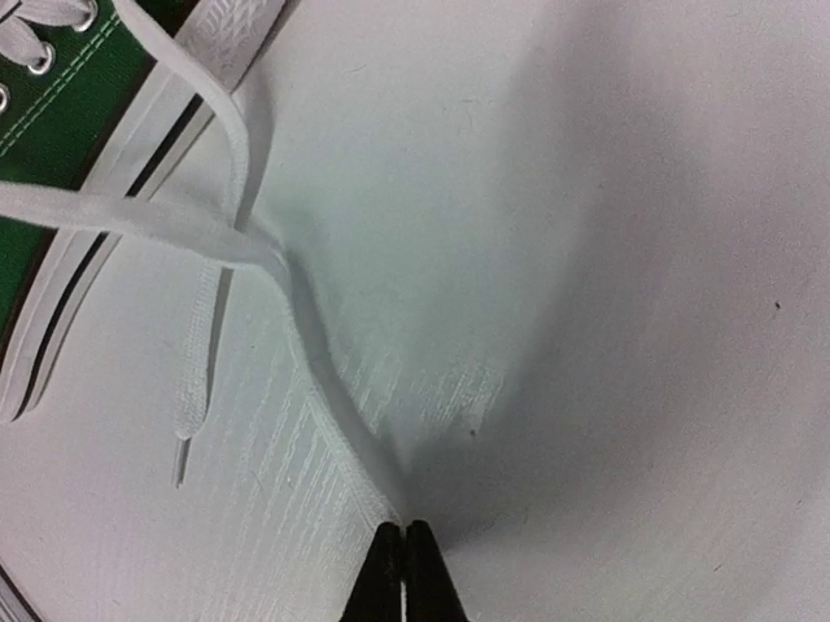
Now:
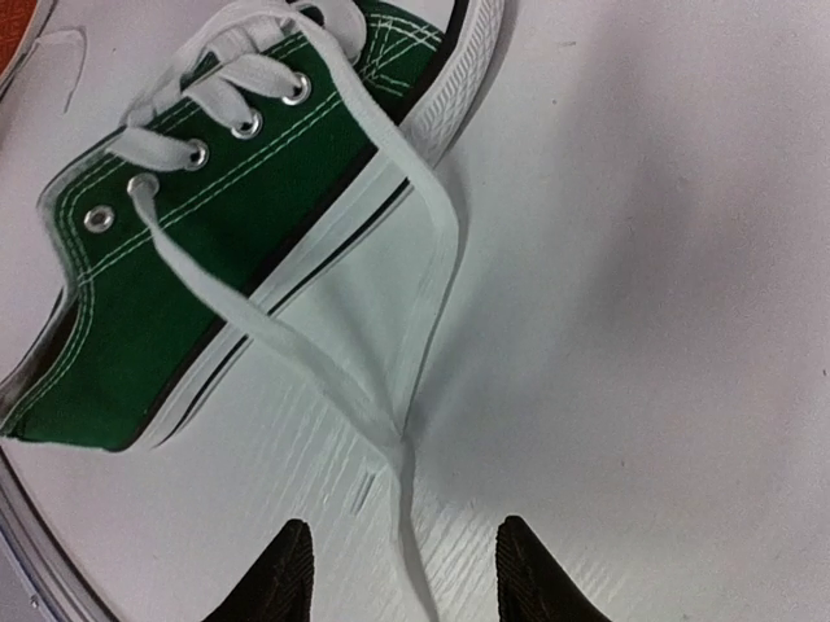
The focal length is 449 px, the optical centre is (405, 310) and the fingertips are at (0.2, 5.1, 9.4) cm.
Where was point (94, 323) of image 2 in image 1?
out of view
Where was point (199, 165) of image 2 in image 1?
[2, 109]
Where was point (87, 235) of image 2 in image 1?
out of view
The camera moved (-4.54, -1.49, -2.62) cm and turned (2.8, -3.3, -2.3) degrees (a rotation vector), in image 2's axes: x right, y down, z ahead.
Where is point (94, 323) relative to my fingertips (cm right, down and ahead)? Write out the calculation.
Match in image 1: out of view, so can't triangulate
Depth ~ 12.2 cm
Right of the camera ~ -10.2 cm
Down from the camera ~ 0.4 cm
From the fingertips = (right, down, depth) - fingertips = (-10.2, 0.4, 12.2) - (0.2, 5.1, 9.4) = (-10.4, -4.7, 2.8) cm
Would the fingertips close on that exact spot? no
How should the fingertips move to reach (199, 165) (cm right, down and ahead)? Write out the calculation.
Match in image 1: (2, 109)
Lens distortion: too large to triangulate
Depth ~ 11.2 cm
Right of the camera ~ -5.8 cm
Down from the camera ~ -4.1 cm
From the fingertips = (right, down, depth) - fingertips = (-5.8, -4.1, 11.2) - (0.2, 5.1, 9.4) = (-6.0, -9.2, 1.8) cm
Would the fingertips close on that exact spot? no
